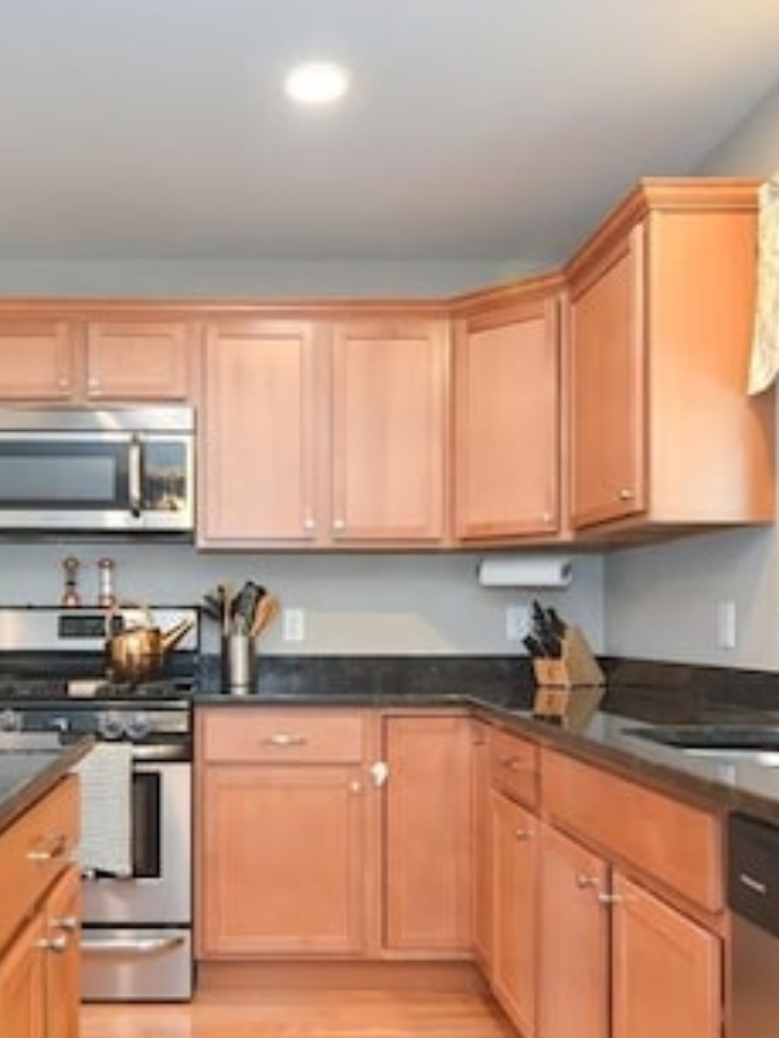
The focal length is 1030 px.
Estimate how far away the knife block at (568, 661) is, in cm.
344.1
